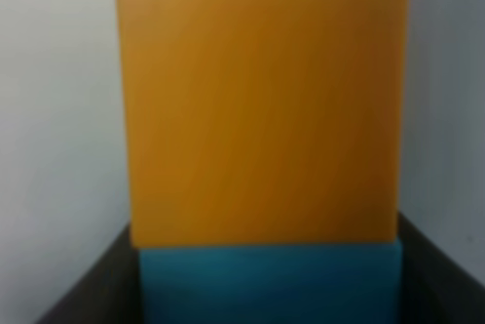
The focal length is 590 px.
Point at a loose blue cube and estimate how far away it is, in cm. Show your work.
Position in the image: (269, 280)
Edges: (141, 291), (399, 281)
Size in the image = √((399 − 141)² + (291 − 281)²) = 258 px
Real size ≈ 4.4 cm
Distance from the camera = focal length × real size / size in the image = 590 × 4.4 / 258 = 10.1 cm
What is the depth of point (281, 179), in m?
0.095
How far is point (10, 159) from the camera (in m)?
0.138
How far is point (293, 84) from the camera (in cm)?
9.2
